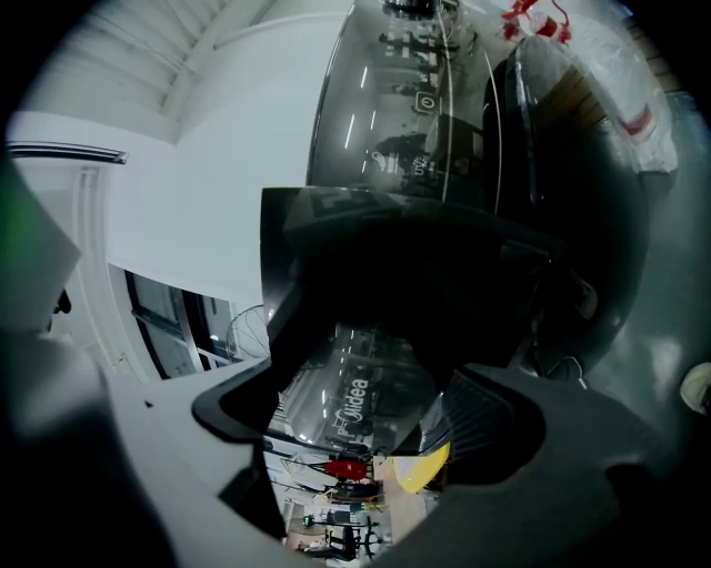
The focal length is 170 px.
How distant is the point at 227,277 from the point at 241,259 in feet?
0.592

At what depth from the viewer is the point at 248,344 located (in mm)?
1128

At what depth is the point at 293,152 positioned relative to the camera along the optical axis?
763mm

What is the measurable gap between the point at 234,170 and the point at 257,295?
0.792 meters

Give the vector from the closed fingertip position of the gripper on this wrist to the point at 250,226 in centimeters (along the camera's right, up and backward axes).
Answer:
(-61.7, 36.8, -75.4)

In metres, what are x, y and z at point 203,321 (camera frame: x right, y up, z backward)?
(-1.711, -0.456, -1.457)

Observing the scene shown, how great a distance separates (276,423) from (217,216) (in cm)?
246.0

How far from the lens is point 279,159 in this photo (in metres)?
0.768

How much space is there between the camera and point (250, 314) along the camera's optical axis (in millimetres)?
954

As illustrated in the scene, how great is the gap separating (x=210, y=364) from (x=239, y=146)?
7.311ft

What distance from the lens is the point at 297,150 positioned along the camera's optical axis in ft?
2.497

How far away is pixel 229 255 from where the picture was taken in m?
0.898

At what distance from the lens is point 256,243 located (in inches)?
35.03

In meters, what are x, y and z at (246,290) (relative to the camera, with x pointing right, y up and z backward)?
(-0.714, -0.062, -0.962)

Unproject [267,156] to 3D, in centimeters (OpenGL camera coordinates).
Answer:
(-51.1, 70.6, -75.8)

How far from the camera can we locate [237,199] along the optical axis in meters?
0.809

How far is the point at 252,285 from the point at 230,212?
0.474 meters

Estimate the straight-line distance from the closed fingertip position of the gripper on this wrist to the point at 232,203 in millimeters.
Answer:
1143

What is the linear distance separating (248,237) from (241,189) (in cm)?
29.7

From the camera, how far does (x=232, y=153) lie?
72.7cm
